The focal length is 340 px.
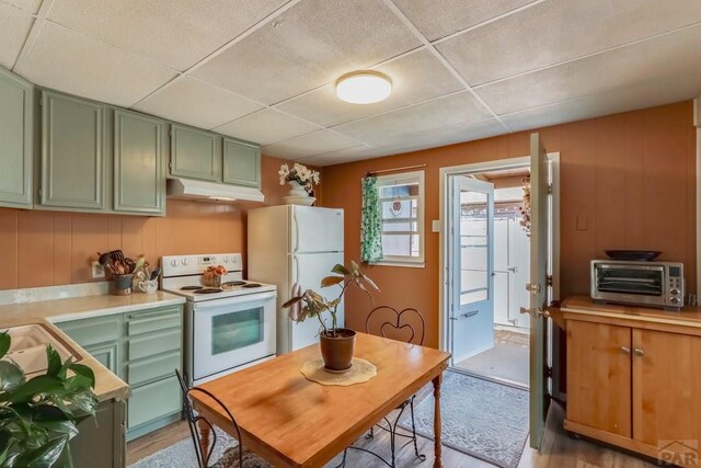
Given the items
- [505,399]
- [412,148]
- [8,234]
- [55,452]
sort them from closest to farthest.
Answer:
[55,452], [8,234], [505,399], [412,148]

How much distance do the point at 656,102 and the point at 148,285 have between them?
4.00m

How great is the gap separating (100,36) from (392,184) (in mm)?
2868

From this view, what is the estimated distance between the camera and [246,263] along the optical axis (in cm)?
367

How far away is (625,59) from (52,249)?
12.4ft

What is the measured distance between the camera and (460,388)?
3037 mm

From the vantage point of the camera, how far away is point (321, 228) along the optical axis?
11.5 ft

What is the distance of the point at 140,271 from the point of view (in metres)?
2.71

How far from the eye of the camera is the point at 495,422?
2.49 metres

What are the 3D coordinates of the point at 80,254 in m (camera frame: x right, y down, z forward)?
(-2.01, 0.16, 2.52)

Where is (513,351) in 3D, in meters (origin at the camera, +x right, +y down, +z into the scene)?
(1.94, 1.40, 4.03)

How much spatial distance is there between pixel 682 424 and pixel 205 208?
12.6 ft

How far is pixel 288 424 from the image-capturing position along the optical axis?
3.86ft

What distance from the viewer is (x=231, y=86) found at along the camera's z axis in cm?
211

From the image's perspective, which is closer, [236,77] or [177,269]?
[236,77]

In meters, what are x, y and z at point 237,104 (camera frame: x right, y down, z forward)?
(-0.81, -0.92, 2.40)

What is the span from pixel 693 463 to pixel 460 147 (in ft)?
8.97

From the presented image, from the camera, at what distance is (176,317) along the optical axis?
8.16 ft

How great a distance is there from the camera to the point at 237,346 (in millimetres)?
2855

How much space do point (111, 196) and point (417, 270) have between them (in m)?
2.83

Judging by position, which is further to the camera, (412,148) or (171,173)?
(412,148)

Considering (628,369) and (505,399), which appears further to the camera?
(505,399)

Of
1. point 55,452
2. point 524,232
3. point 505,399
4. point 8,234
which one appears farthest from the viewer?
point 524,232
